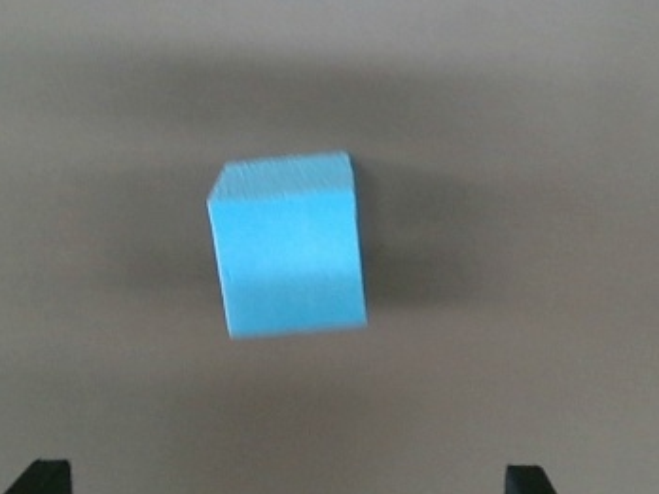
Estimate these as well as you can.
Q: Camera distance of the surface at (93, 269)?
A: 372 millimeters
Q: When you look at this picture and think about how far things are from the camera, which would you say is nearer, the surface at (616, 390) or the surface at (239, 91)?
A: the surface at (239, 91)
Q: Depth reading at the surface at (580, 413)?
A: 403 millimeters
